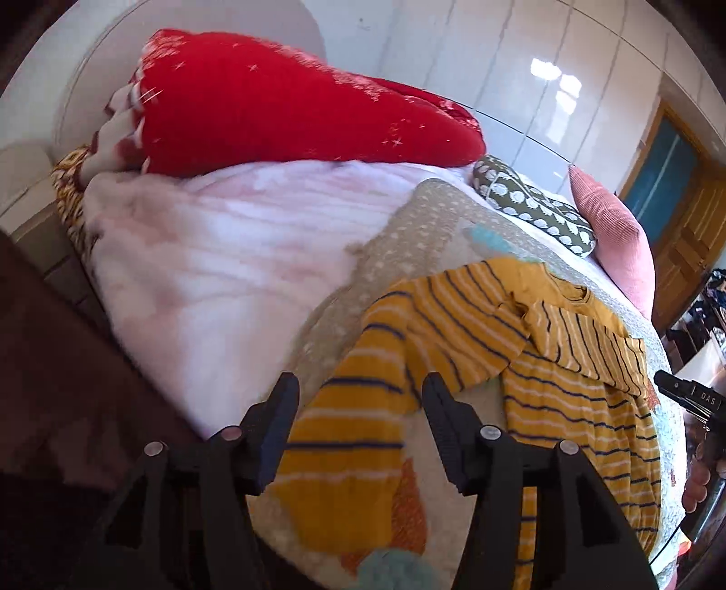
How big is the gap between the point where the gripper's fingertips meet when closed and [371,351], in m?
0.05

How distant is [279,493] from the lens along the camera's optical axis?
134mm

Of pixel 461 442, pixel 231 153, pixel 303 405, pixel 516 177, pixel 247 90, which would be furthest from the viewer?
pixel 516 177

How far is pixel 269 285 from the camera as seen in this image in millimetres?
264

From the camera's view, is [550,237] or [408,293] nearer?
[408,293]

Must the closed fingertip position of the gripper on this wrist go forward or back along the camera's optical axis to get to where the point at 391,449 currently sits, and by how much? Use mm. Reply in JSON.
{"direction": "forward", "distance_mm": 26}

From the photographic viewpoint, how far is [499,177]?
57.2 centimetres

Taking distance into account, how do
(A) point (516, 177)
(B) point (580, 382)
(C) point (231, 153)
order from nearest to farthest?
(B) point (580, 382), (C) point (231, 153), (A) point (516, 177)

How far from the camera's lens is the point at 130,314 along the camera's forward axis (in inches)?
7.09

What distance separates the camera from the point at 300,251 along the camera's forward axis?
315 millimetres

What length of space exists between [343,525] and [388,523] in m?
0.03

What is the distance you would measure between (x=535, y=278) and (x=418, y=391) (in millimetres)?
319

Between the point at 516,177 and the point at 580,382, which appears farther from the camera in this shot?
the point at 516,177

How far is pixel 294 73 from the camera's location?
14.30 inches

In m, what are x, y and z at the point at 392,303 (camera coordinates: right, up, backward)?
(0.025, 0.001, -0.216)

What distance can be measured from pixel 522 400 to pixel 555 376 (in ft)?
0.26

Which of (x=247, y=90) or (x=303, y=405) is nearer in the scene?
(x=303, y=405)

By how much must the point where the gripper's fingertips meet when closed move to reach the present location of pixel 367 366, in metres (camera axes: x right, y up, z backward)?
(0.004, -0.003, -0.042)

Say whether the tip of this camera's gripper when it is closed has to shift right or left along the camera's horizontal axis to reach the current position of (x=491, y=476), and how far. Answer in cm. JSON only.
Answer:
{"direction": "right", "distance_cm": 3.3}

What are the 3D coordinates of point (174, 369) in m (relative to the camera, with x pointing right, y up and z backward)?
(-0.144, -0.050, -0.178)

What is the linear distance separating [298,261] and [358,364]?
0.17 meters

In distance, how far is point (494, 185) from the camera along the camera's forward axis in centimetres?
58.5

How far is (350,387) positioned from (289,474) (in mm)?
65

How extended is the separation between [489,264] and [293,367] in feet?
1.05

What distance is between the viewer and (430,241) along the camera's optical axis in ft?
1.33

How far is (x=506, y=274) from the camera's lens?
1.242 ft

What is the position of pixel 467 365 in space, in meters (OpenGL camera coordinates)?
(0.096, -0.054, -0.235)
